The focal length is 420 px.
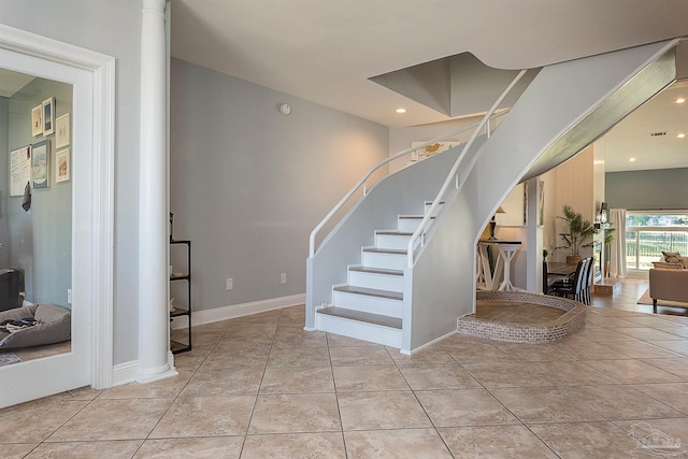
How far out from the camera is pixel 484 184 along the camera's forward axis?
14.1 feet

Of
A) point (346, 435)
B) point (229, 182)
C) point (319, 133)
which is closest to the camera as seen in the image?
point (346, 435)

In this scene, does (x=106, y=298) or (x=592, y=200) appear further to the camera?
(x=592, y=200)

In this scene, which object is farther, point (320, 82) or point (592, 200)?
point (592, 200)

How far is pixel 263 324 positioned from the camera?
4250 mm

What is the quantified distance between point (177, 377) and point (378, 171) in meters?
4.55

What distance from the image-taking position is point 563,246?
9.30 metres

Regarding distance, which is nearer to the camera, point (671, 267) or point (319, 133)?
point (319, 133)

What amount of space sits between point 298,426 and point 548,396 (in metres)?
1.50

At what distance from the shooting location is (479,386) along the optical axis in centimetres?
267

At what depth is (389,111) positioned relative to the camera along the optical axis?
584cm

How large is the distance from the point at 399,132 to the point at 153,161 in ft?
15.6

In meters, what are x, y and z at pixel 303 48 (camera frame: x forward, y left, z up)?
(3.76, 0.36, 1.61)

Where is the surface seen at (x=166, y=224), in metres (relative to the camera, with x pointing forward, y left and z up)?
(2.83, 1.19, 0.04)

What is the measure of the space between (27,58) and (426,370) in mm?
3106

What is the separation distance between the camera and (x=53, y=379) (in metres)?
2.46

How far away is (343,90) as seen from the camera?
4977mm

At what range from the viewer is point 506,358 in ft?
10.6

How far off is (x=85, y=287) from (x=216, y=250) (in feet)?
5.89

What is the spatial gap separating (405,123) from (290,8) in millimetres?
3733

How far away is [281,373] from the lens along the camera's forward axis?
2871 millimetres

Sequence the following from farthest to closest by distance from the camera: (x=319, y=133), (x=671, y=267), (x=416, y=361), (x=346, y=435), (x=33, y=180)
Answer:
(x=671, y=267) > (x=319, y=133) > (x=416, y=361) > (x=33, y=180) > (x=346, y=435)

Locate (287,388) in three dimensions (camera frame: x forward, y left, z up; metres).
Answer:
(2.61, 0.35, -0.98)
